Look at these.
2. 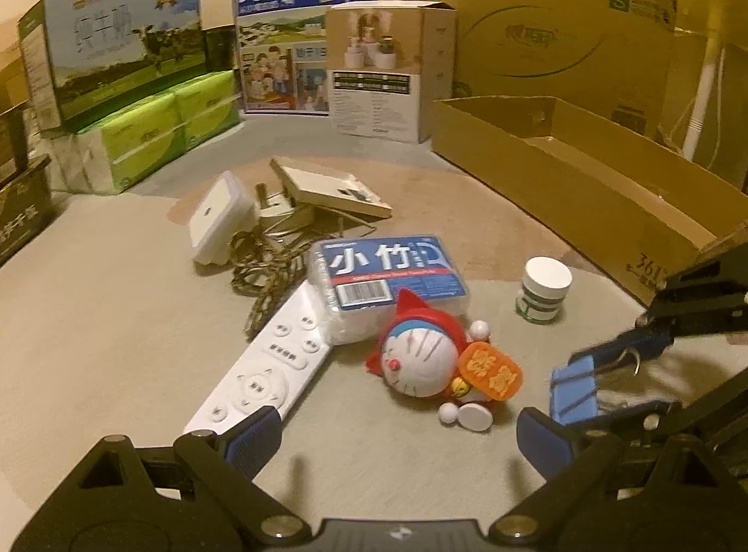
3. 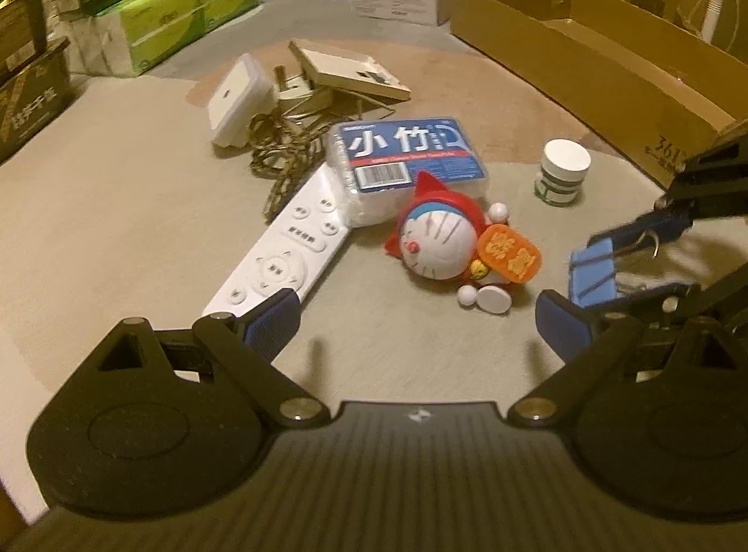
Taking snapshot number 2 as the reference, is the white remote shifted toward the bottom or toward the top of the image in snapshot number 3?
toward the top
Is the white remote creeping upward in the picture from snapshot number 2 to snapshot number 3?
yes
